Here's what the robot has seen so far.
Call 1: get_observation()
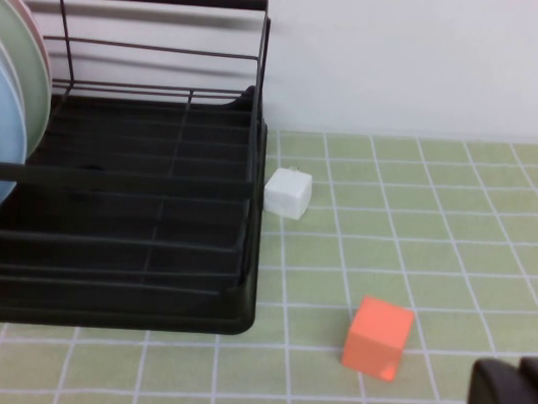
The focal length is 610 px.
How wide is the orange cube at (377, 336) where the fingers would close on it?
38 mm.
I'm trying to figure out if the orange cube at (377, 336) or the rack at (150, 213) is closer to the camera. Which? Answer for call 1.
The orange cube.
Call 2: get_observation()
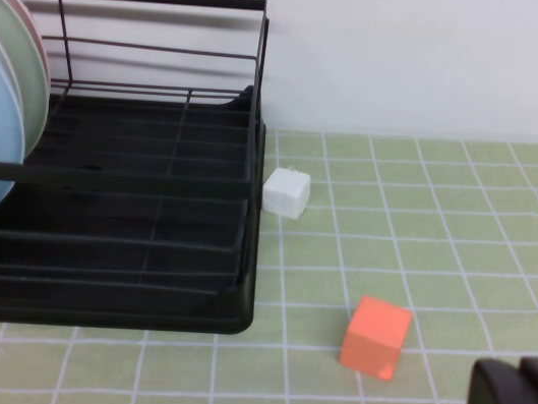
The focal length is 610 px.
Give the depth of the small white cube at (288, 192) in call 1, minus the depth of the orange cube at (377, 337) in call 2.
148 mm.
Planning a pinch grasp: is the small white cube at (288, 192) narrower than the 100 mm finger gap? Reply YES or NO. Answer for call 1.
YES.
